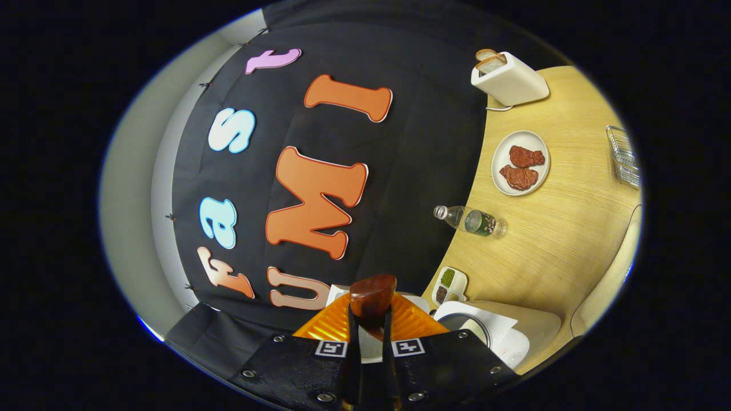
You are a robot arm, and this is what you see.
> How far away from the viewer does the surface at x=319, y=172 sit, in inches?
21 in.
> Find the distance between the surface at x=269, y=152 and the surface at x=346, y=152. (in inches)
10 in.
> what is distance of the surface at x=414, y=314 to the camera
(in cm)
9 cm.
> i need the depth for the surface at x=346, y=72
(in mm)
453 mm.
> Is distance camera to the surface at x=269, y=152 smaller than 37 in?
Yep.
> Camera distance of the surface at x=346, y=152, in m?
0.53 m.
